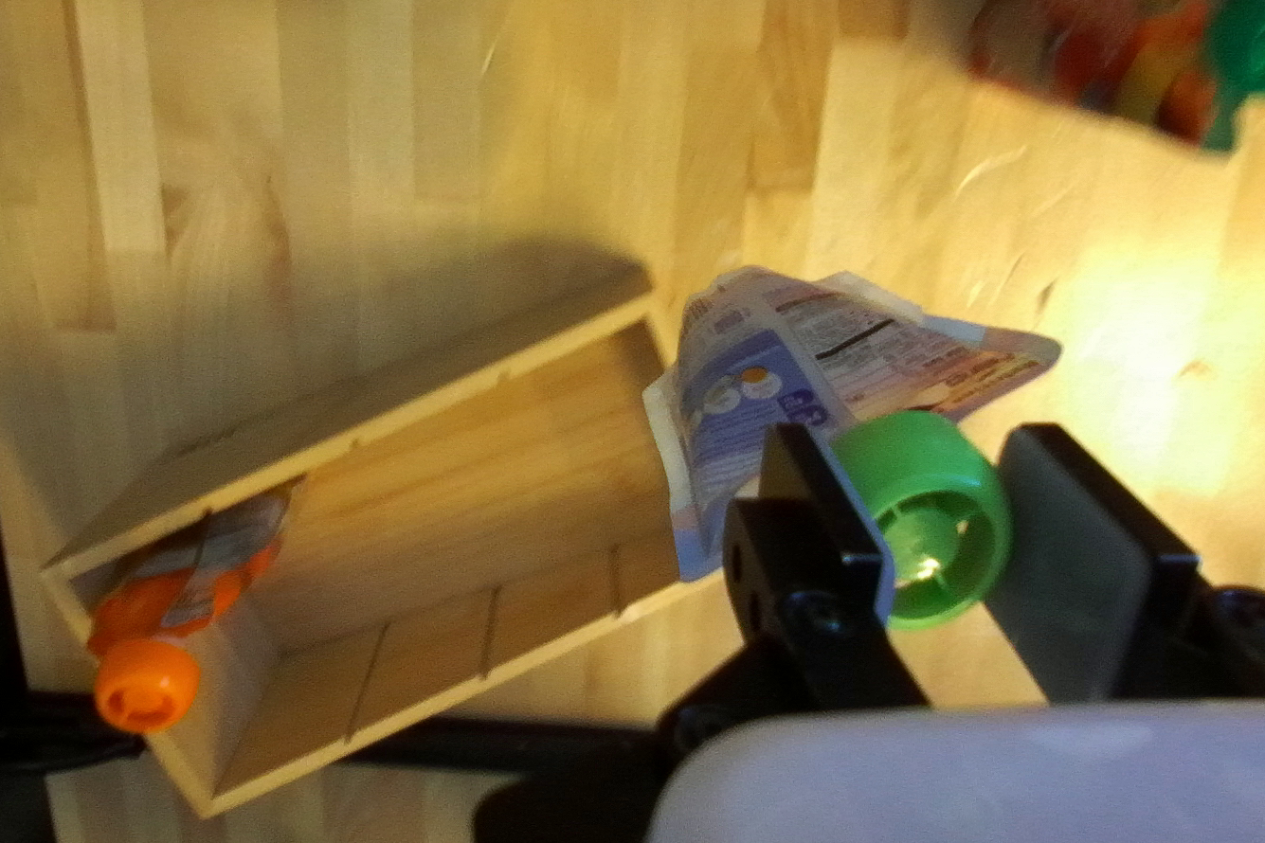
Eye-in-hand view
Let me know whether the orange cap at (148, 676) exceeds 1.6cm in width. Answer: yes
Give the depth of the orange cap at (148, 676) relative to the camera. Use centimeters. Answer: 32.3
